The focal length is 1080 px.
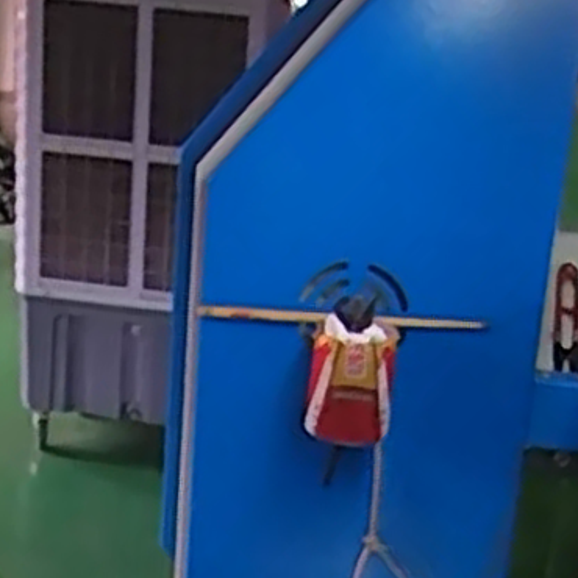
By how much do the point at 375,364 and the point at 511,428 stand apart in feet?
0.519

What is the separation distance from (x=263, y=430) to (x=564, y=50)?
395 millimetres

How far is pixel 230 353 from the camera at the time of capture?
0.919 metres

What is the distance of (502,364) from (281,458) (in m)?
0.203

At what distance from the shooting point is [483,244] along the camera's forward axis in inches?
37.15

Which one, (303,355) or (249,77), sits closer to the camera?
(303,355)

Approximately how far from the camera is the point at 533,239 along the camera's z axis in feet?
2.935

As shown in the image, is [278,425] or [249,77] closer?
[278,425]

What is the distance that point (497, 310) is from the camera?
2.969 ft

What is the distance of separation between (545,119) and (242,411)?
351mm

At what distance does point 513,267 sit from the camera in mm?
906

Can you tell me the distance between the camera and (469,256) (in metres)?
0.954

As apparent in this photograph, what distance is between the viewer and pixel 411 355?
93.1cm

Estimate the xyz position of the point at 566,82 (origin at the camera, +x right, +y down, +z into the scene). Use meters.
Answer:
(0.219, -0.163, 0.861)

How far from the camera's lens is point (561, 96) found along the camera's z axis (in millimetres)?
873

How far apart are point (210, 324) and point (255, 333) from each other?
1.53 inches

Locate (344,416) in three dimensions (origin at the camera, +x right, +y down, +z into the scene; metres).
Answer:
(0.042, 0.097, 0.821)

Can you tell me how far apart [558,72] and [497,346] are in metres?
0.225

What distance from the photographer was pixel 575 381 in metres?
0.872

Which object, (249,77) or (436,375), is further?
(249,77)

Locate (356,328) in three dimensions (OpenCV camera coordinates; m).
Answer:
(0.053, 0.031, 0.846)
